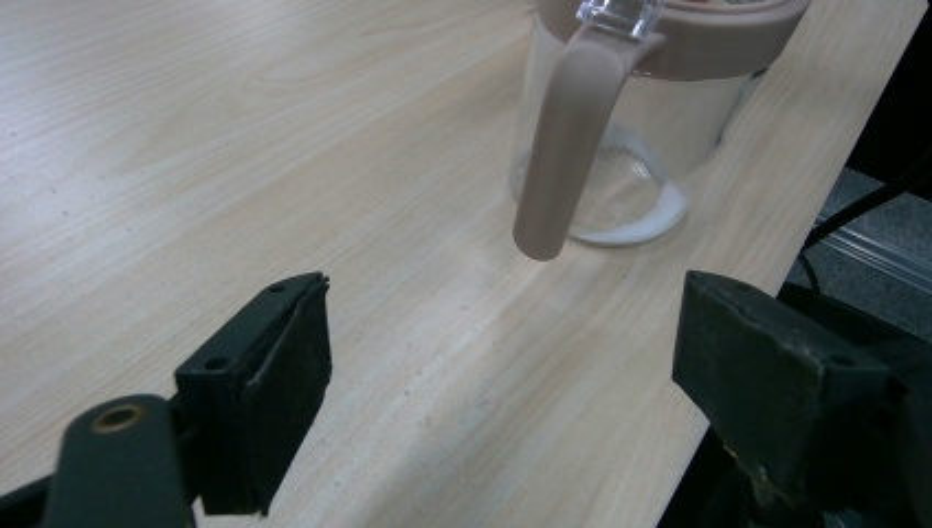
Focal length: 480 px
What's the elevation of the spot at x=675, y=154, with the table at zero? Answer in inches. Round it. 2
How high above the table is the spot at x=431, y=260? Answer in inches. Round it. 0
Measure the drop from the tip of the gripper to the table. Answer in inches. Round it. 2
